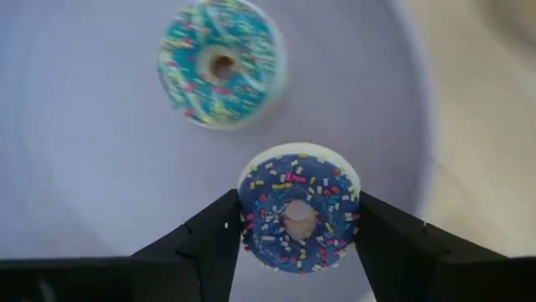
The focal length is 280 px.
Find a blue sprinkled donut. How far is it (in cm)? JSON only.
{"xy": [287, 177], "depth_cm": 8.6}
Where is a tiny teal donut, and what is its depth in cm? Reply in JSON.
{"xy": [220, 28], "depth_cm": 9.8}
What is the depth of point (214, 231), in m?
0.072
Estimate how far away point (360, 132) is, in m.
0.111
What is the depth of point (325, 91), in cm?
11.1
